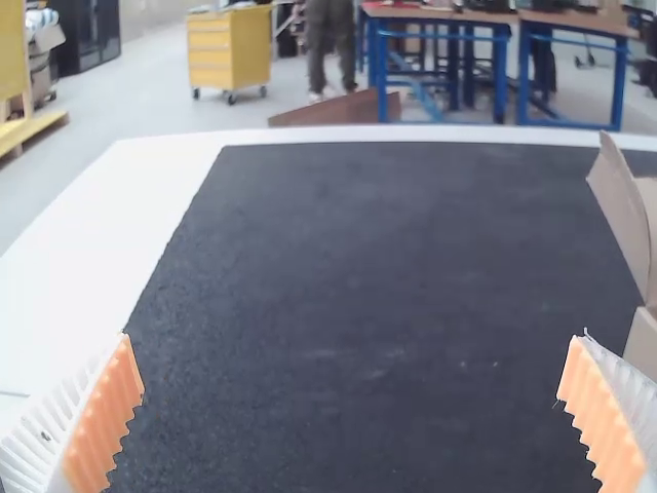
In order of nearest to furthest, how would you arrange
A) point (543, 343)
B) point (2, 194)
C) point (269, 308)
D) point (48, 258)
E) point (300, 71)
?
point (543, 343)
point (269, 308)
point (48, 258)
point (2, 194)
point (300, 71)

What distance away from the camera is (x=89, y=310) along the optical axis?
49.5 centimetres

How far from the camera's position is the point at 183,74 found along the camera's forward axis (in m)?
6.029

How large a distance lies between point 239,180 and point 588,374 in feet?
2.400

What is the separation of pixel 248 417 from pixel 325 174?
19.46 inches

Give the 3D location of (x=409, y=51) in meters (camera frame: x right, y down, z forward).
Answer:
(0.509, -1.894, 4.931)

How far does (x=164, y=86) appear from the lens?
542.6 centimetres

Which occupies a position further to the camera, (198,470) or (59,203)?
(59,203)

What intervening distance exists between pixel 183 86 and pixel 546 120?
3.717 m

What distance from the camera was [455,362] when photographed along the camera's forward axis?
42.9 cm

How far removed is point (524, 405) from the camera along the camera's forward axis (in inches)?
14.97

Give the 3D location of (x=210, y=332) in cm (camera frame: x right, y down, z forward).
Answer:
(-12.1, 6.4, 46.4)

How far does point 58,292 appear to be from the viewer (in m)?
0.525

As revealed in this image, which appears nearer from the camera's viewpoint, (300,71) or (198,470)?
(198,470)

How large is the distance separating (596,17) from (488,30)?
755 millimetres

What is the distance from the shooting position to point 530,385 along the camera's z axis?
39.9 cm

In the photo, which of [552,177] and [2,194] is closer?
[552,177]

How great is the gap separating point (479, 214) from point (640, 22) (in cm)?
607.9

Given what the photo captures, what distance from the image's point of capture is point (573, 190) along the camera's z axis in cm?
75.9

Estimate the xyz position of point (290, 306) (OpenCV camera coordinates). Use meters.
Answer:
(-0.057, 0.044, 0.501)

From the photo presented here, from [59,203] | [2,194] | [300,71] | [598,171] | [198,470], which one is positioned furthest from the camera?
[300,71]

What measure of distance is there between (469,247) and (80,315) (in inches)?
16.18

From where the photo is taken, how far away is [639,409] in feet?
0.312
